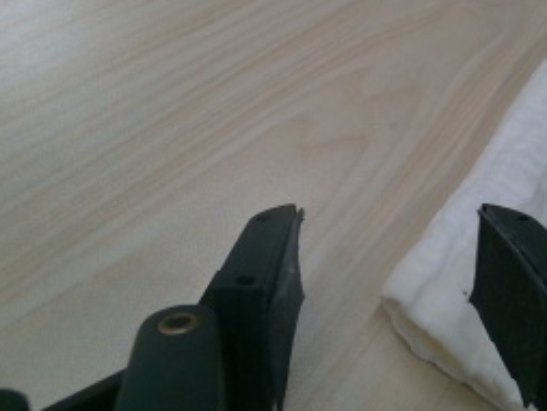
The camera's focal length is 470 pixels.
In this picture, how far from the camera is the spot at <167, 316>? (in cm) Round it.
7

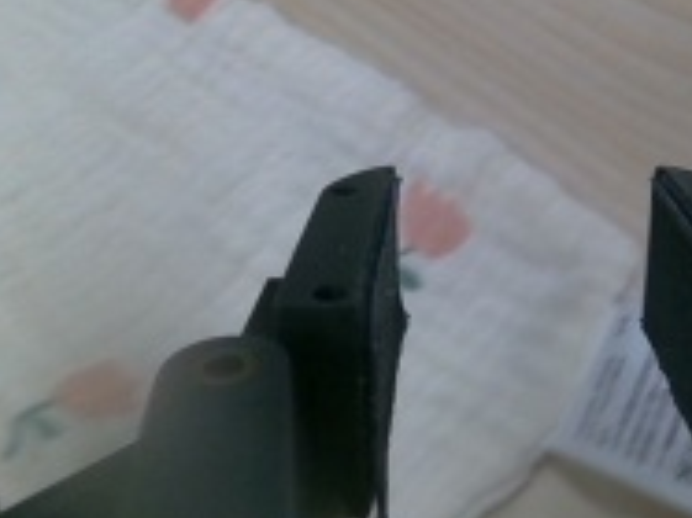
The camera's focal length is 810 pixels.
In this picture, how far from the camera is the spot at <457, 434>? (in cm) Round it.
15

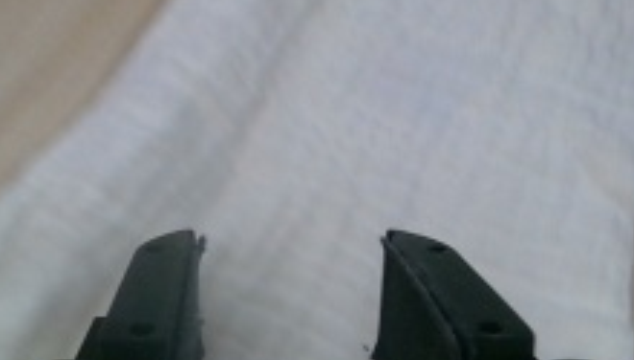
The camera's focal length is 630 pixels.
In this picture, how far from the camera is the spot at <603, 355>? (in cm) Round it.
17

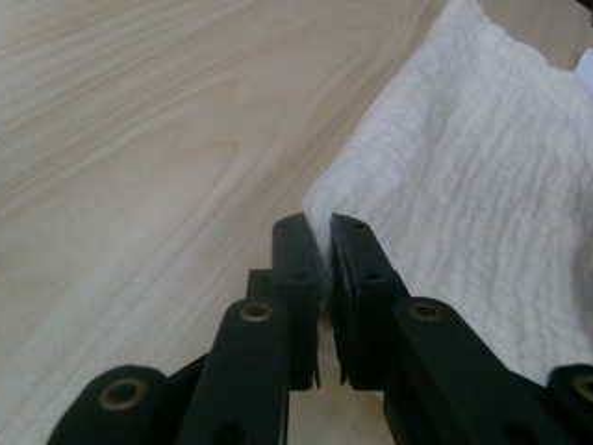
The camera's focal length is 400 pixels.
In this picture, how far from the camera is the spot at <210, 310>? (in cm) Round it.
13

